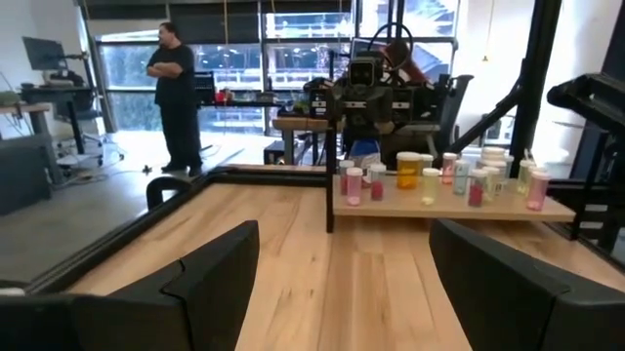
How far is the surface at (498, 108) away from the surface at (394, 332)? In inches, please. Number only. 22.3
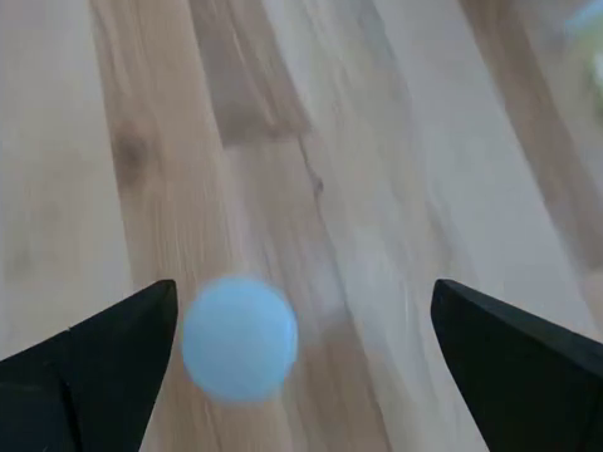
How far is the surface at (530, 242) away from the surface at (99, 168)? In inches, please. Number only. 7.1
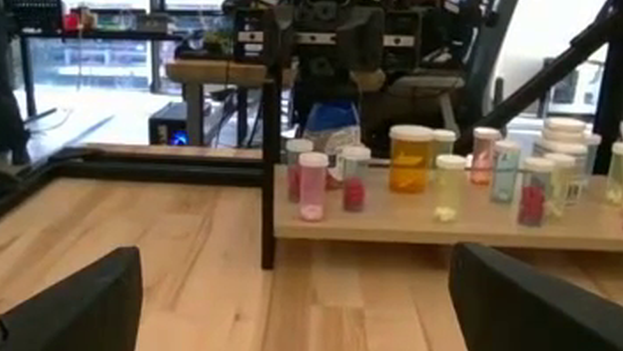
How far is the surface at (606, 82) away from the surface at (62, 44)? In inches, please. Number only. 169.5
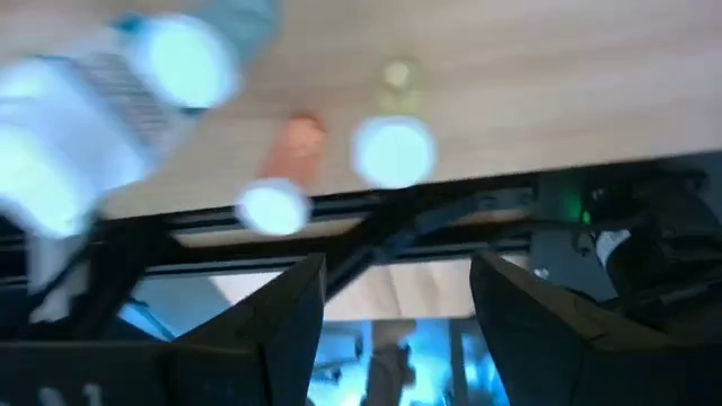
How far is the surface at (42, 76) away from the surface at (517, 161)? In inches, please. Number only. 8.0
